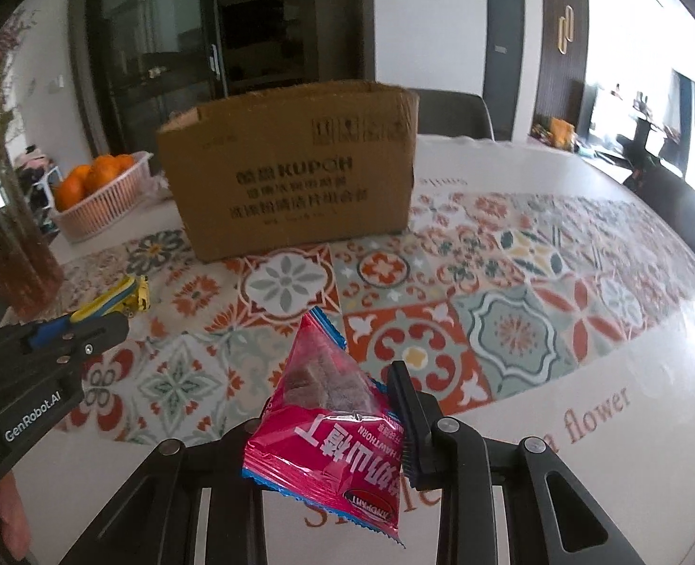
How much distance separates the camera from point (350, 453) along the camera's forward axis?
69 mm

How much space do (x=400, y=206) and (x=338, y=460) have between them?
0.867 ft

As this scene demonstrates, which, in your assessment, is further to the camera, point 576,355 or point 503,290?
point 503,290

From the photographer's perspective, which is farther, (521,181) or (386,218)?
(521,181)

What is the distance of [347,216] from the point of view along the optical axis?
0.290 meters

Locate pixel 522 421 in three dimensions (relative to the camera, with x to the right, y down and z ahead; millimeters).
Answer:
(122, 96, 161)

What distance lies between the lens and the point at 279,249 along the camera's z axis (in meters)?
0.305

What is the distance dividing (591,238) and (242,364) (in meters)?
0.470

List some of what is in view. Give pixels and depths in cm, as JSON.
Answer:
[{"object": "slick packet", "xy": [326, 422], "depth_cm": 7.0}]

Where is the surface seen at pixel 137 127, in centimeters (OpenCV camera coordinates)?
(-117.0, -87.7, 115.4)

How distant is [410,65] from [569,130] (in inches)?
69.13

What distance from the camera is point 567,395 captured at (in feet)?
0.553

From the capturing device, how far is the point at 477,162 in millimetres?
497

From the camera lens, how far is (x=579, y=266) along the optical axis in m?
0.275

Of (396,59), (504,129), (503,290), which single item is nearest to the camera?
(503,290)

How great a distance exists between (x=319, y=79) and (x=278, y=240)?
1.487m

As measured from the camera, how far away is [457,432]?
0.232ft

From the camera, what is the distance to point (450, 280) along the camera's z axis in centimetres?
26.4
